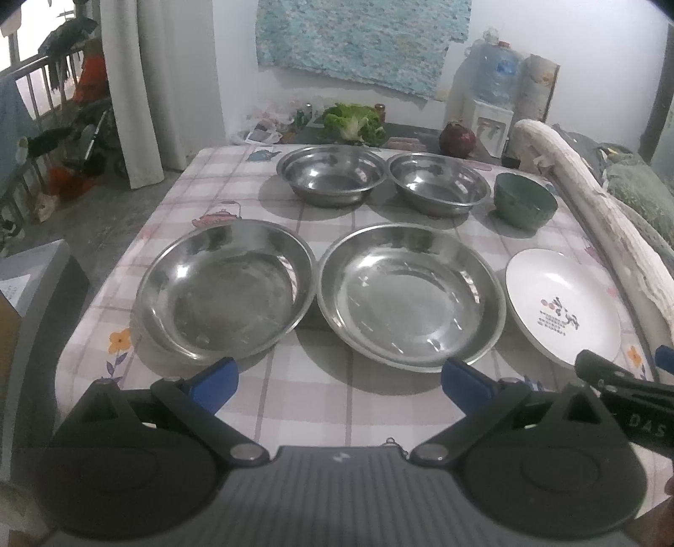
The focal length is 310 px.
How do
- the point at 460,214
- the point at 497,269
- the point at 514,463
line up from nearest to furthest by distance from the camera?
the point at 514,463
the point at 497,269
the point at 460,214

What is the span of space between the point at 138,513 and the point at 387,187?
51.6 centimetres

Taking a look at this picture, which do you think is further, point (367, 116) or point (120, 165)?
point (120, 165)

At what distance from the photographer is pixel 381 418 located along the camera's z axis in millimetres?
247

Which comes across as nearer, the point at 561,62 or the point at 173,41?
the point at 173,41

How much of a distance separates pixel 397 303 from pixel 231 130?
1806 mm

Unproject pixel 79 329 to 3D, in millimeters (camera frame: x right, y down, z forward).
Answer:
(-317, 54, 280)

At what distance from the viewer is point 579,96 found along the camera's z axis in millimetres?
1425

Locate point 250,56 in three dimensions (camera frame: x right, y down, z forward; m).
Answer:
(-0.601, -1.534, 1.627)

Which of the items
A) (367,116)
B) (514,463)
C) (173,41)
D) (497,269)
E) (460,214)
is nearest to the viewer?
(514,463)

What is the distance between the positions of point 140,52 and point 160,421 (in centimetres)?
179.1

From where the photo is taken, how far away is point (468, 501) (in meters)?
0.042

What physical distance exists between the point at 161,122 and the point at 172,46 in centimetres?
44.7

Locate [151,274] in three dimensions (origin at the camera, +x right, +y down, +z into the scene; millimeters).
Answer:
(-211, -11, 305)

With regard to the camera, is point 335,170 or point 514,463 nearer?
point 514,463

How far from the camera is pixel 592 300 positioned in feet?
1.080

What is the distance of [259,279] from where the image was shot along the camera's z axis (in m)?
0.347

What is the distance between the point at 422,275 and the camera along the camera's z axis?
1.171ft

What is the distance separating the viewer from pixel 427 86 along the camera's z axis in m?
1.745

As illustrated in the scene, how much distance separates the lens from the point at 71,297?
54.6 centimetres

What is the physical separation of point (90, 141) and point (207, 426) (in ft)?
6.298

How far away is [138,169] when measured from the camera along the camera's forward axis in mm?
1357

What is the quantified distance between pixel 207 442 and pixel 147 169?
5.885 feet
